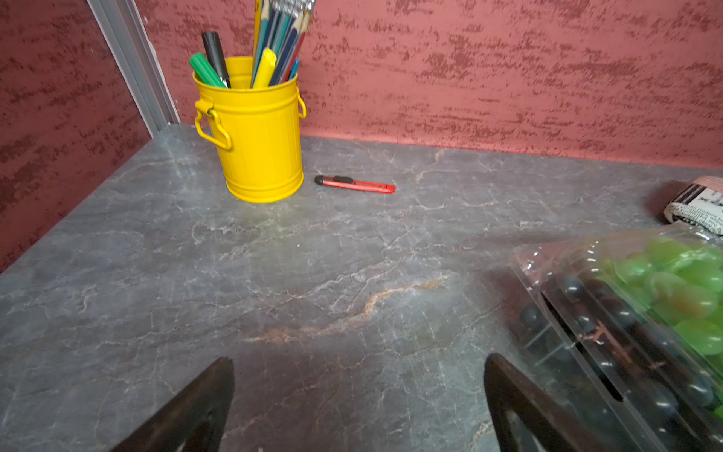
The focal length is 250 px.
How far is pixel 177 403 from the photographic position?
0.234 ft

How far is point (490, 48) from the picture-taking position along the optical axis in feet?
1.161

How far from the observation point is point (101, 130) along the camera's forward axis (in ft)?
1.050

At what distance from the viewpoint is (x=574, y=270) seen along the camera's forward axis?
6.79 inches

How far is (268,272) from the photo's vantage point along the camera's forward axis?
23.1cm

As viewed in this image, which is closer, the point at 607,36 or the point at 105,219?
the point at 105,219

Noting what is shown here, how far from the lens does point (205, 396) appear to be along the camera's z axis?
0.078 meters

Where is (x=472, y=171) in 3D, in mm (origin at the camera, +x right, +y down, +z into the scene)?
(168, -73, 378)

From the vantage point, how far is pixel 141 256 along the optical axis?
231mm

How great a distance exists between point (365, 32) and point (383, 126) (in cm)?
12.9

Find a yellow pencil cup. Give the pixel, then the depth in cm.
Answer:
(254, 129), 23.6 cm

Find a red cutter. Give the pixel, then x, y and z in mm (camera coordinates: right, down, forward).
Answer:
(354, 184), at (-6, -48, 322)

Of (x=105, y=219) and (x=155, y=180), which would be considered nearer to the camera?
(x=105, y=219)

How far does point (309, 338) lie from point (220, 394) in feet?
0.367

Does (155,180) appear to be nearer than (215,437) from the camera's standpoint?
No

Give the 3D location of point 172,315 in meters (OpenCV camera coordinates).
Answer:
(-0.145, 0.067, 0.198)

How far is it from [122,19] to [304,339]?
425mm

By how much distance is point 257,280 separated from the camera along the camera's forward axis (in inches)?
8.87

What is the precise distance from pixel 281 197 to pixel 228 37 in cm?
23.1
